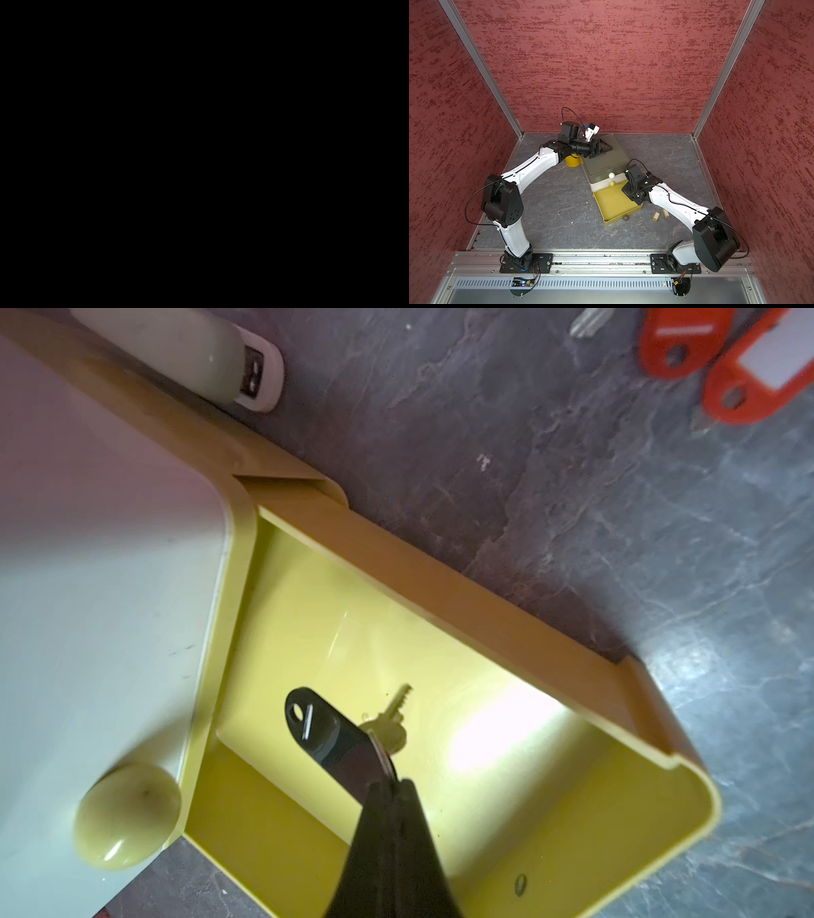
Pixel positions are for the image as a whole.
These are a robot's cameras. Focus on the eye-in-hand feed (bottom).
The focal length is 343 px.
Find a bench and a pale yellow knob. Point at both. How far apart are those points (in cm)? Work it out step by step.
Bench: pixel (596, 466), depth ≈ 12.6 cm
Pale yellow knob: pixel (127, 820), depth ≈ 10.6 cm
Offset across the image ≈ 19.1 cm
Depth offset = 12.6 - 10.6 = 2.0 cm
Total distance = √(offset across the image² + depth offset²) = √(19.1² + 2.0²) = 19.2 cm
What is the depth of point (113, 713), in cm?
10.1
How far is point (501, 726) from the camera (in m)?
0.168
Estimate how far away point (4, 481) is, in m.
0.065
